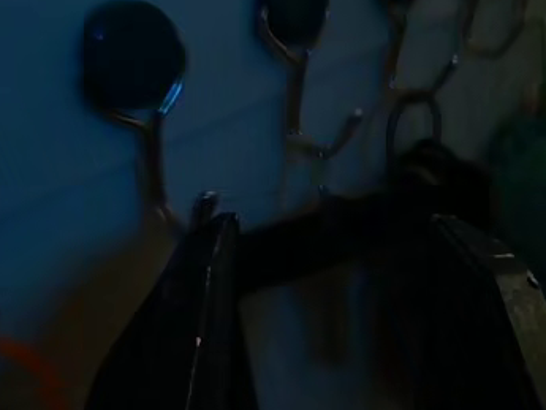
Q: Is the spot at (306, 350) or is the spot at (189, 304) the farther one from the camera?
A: That's the spot at (306, 350).
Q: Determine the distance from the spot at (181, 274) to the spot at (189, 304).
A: It comes to 0.8 cm.
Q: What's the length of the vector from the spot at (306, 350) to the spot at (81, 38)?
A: Roughly 9.2 cm in a straight line.
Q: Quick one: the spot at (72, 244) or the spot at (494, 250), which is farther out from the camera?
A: It's the spot at (72, 244).
